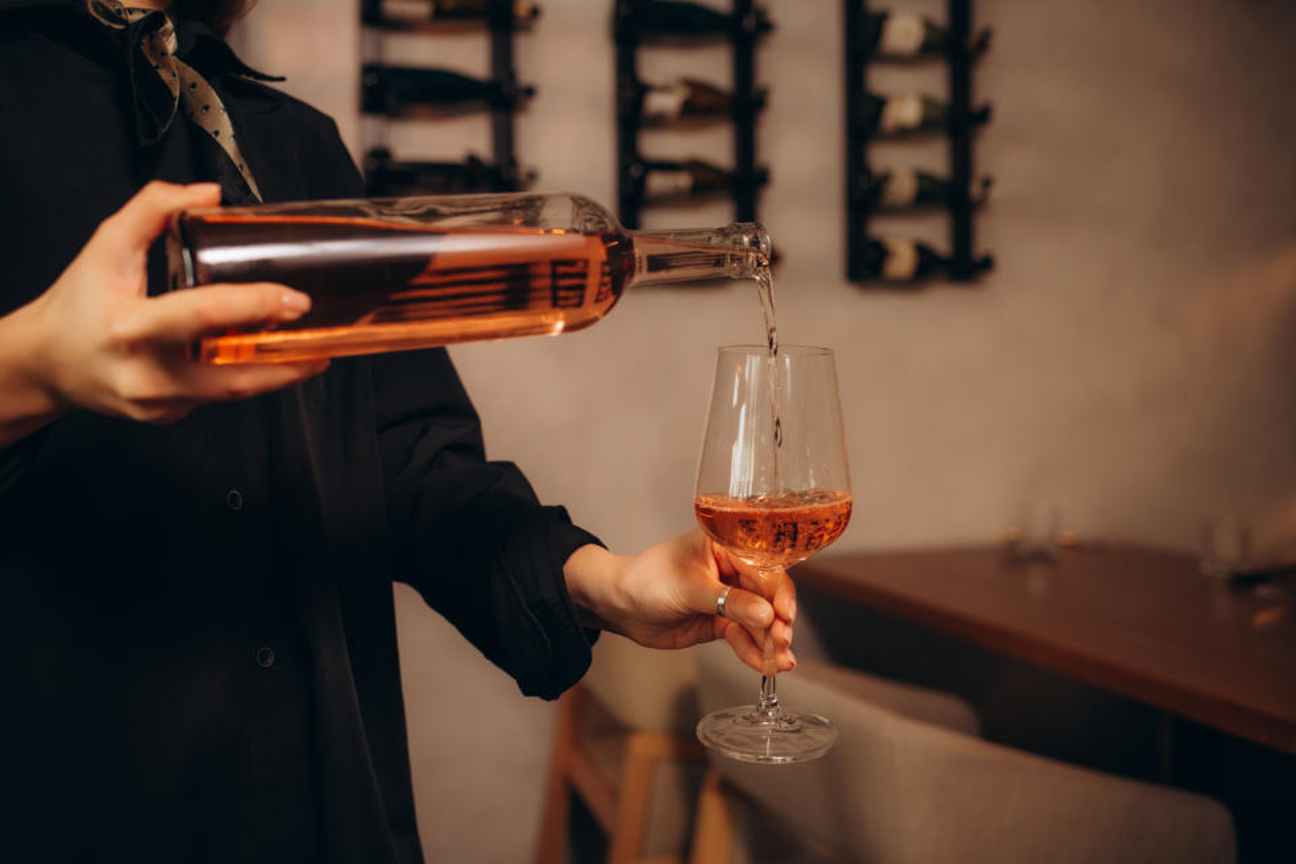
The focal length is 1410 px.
What's the camera's distance to the wine bottle at column 439, row 266?
A: 22.0cm B: 114.2cm C: 66.0cm D: 38.1cm
C
How far back from the lens is the spot at pixel column 528, row 288?
A: 140.8cm B: 68.9cm C: 16.5cm D: 33.7cm
B
Does the spot at pixel column 38, row 571 or the spot at pixel column 344, row 489 sit farther from the camera?
A: the spot at pixel column 344, row 489 B: the spot at pixel column 38, row 571
A
What's the straight distance from the wine glass at column 771, row 512 over to the wine bottle at column 439, row 266?
A: 48.9cm B: 104.1cm C: 22.9cm D: 221.6cm
C
depth from camera for the wine glass at column 771, row 512
A: 76.4cm B: 114.8cm
A
Can you tell how far the spot at pixel column 498, row 564 is from the camera?
A: 82.6cm B: 48.6cm
A
